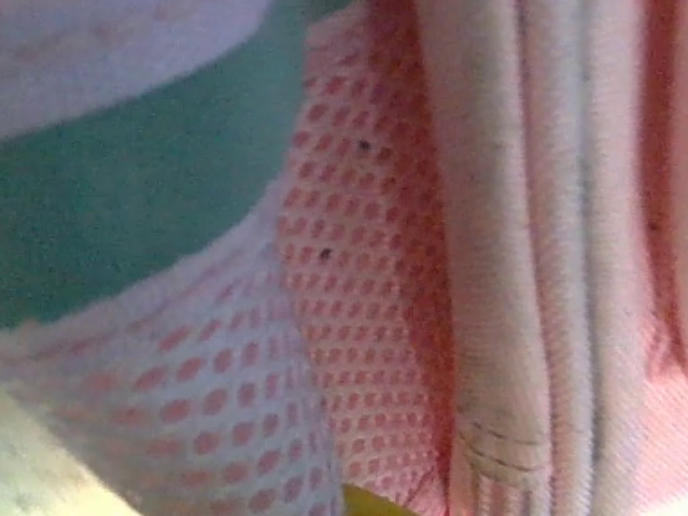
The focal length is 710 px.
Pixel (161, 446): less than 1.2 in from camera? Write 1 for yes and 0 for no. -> 0
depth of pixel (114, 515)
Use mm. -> 114 mm.
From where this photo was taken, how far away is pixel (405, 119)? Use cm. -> 8.6 cm.
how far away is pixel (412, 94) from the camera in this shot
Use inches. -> 3.4 in.
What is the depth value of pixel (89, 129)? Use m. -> 0.049 m.
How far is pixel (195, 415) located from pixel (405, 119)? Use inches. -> 1.9 in.
